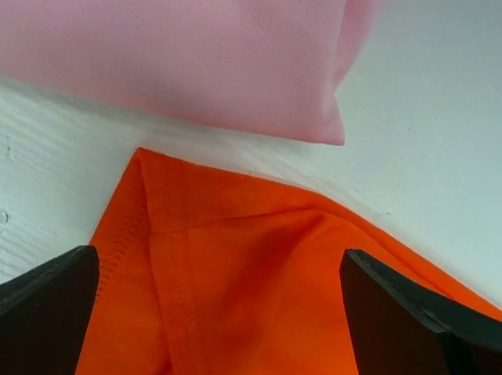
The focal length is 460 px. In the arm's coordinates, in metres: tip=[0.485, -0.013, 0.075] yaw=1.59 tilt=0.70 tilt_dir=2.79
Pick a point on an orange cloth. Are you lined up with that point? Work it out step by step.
Orange cloth: pixel (217, 372)
Spot straight below the gripper: (188, 220)
Error right in the image ≈ 0.012 m
Error up in the image ≈ -0.072 m
Image right, in the arm's axes = (cos(yaw), sin(yaw)) = (cos(1.59), sin(1.59)) = (-0.019, 1.000)
Image up, in the arm's axes = (-sin(yaw), cos(yaw)) = (-1.000, -0.019)
Move = error right × image right + error up × image up = 0.012 × (-0.019, 1.000) + (-0.072) × (-1.000, -0.019) = (0.072, 0.013) m
Goal = tip + move = (0.485, -0.013) + (0.072, 0.013) = (0.557, 0.000) m
Length of the move = √(0.072² + 0.013²) = 0.073 m
Lined up (within 0.02 m)? 0.073 ≥ 0.02, so no
